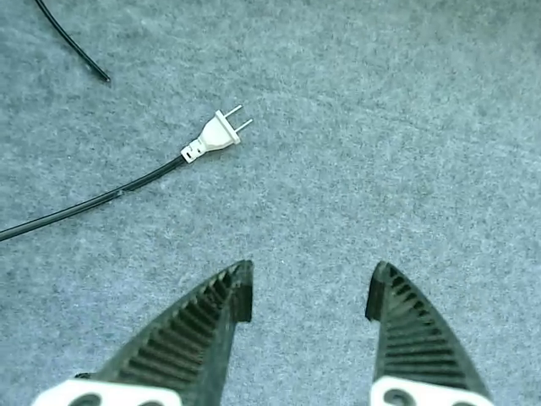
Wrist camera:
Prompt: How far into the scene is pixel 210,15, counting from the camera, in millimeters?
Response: 264mm

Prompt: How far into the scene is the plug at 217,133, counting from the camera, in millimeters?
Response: 252mm

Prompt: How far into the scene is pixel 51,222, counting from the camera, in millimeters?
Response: 232mm

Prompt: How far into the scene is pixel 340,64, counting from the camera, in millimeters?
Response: 285mm

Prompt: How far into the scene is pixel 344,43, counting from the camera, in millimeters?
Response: 285mm

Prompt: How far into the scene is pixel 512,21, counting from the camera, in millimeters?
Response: 320mm

